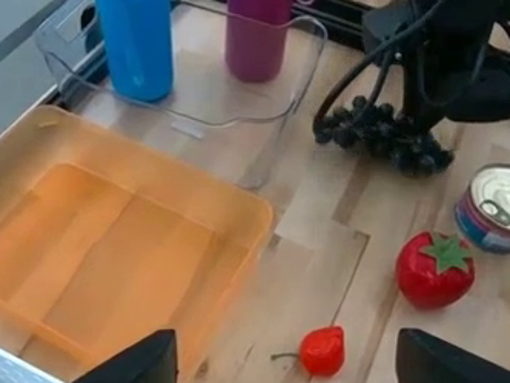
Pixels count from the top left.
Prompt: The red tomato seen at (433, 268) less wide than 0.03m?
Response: No.

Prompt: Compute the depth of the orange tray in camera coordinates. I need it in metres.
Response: Roughly 0.475m.

